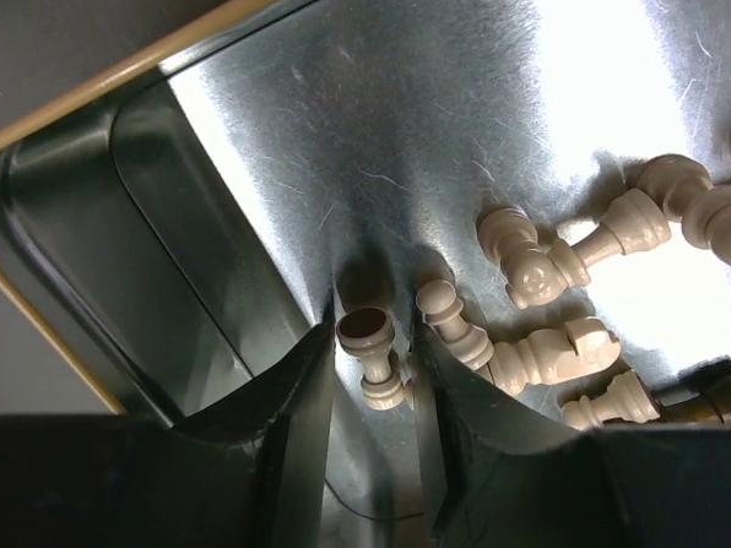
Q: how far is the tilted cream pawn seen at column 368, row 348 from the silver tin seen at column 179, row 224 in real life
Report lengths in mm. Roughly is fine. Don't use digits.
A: sixty-five millimetres
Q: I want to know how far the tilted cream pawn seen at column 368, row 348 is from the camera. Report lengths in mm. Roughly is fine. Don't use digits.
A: one hundred thirty-five millimetres
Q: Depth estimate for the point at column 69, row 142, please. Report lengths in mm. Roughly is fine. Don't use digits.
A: one hundred four millimetres
